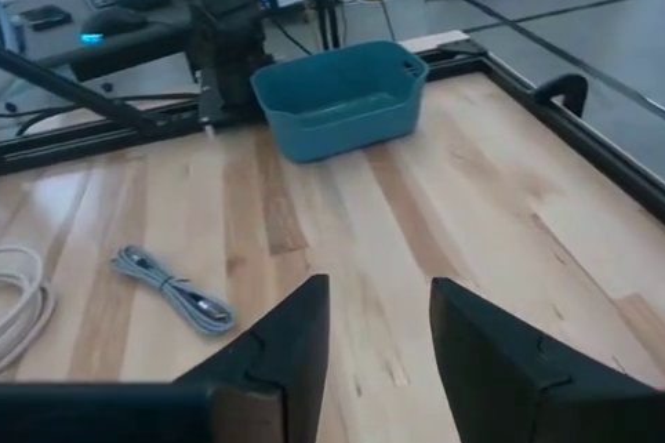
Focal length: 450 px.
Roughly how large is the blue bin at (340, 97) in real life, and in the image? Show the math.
Physical span ≈ 18.9 cm
Edge pixels: (268, 119), (426, 79)
Apparent span = sqrt((426 - 268)^2 + (119 - 79)^2) = 163 px
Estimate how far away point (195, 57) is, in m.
0.606
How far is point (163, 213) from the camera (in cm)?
50.8
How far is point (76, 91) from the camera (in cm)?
57.1
